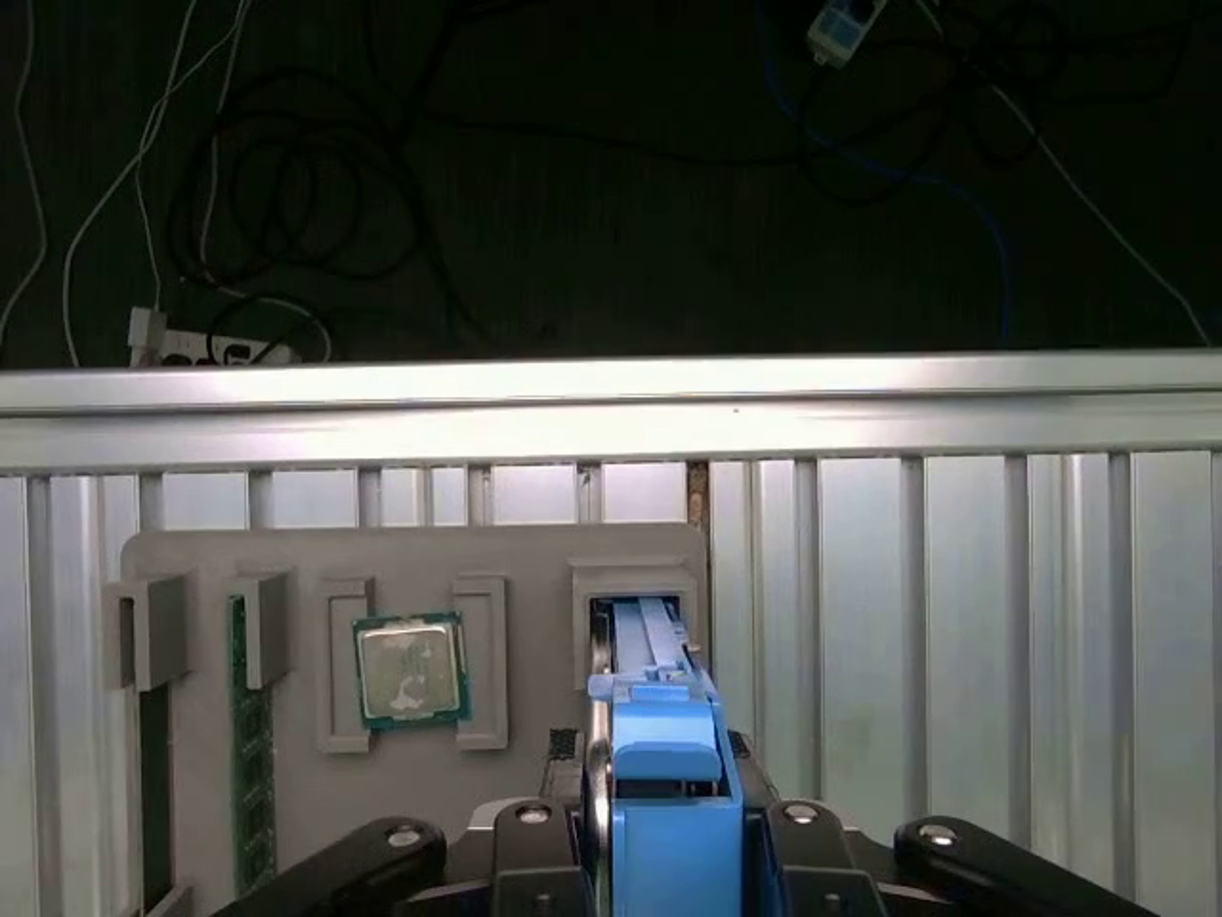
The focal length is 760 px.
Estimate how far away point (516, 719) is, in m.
0.27
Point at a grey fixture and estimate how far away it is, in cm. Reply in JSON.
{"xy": [342, 570], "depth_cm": 26.5}
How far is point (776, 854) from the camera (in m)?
0.10
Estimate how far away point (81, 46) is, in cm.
109.8
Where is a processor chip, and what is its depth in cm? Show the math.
Pixel: (407, 671)
Endpoints: (358, 675), (465, 667)
Span in the image = √((465 − 358)² + (675 − 667)²) = 107 px
True span ≈ 3.6 cm
Distance = focal length × true span / span in the image = 760 × 3.6 / 107 = 25.6 cm
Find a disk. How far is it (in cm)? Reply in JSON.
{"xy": [663, 757], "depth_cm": 12.2}
